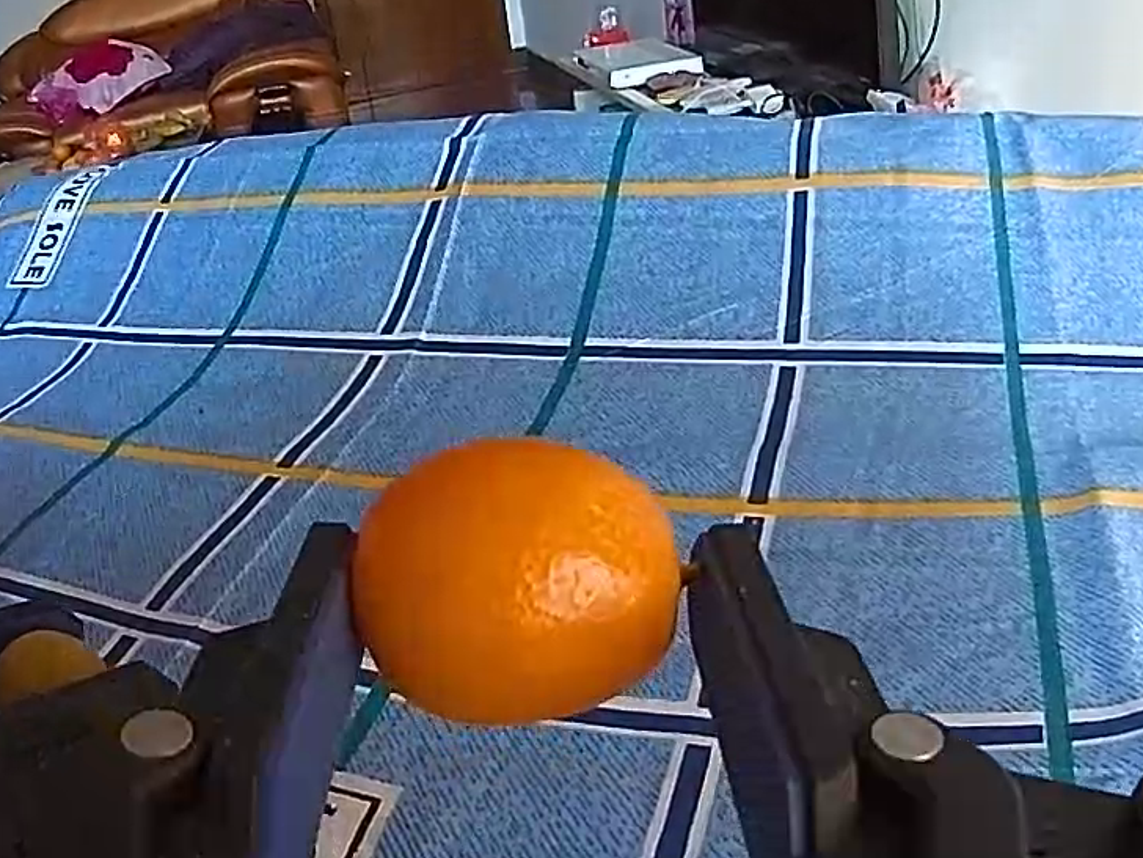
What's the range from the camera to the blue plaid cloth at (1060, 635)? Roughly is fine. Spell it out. nineteen centimetres
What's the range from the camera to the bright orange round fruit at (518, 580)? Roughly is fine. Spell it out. ten centimetres
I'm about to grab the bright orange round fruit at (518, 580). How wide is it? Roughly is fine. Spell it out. four centimetres
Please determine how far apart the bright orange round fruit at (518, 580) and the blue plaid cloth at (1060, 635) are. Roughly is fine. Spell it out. sixteen centimetres
